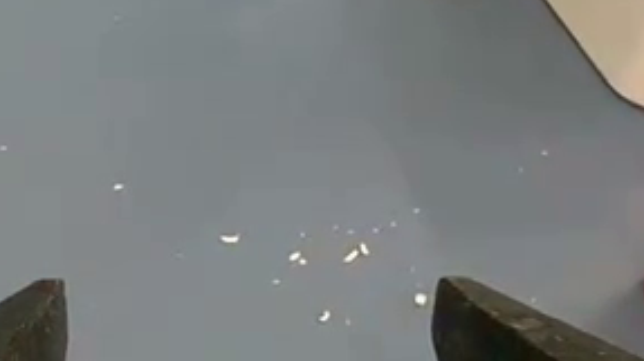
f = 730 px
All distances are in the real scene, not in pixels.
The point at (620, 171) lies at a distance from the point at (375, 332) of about 14.4cm.
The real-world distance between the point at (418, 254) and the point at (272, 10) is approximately 17.3cm.
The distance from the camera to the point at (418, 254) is 29.8cm.
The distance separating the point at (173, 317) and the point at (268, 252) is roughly 4.7cm.
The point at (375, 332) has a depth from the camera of 27.1cm.
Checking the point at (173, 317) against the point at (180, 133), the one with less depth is the point at (173, 317).
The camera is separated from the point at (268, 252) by 28.9cm.
